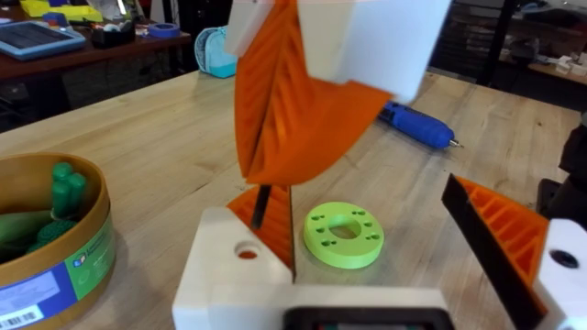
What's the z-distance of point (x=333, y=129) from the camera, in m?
About 0.082m.

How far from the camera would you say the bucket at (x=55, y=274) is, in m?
0.233m or so.

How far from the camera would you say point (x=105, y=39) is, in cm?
I'd say 115.4cm.

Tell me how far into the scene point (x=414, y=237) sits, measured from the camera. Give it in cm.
That's 38.5cm.

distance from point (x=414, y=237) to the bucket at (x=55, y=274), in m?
Looks like 0.342m.

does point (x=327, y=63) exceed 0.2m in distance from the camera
no

